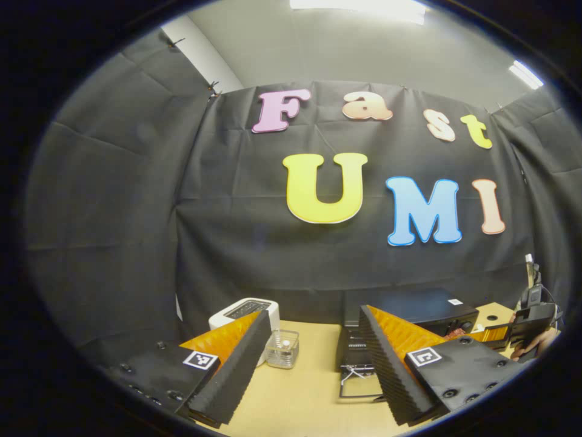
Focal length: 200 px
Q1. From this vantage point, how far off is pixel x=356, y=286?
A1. About 67.9 centimetres

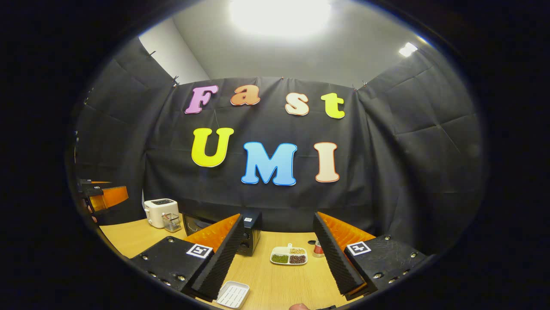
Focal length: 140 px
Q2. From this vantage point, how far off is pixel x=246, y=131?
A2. About 89.4 centimetres

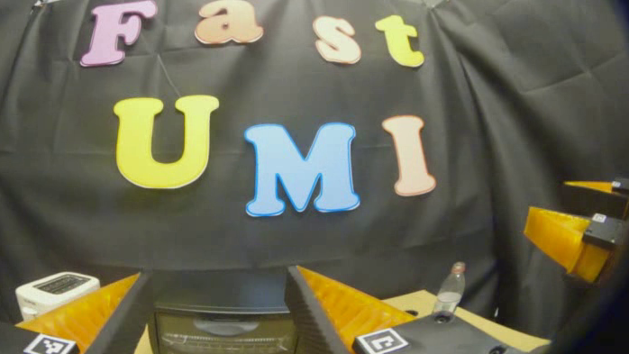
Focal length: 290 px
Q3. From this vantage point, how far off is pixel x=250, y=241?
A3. About 83.4 centimetres

